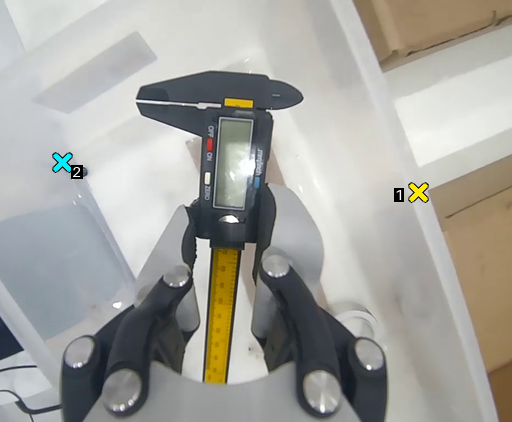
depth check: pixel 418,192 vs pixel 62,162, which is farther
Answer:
pixel 62,162
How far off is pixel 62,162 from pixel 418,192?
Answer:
22.8 cm
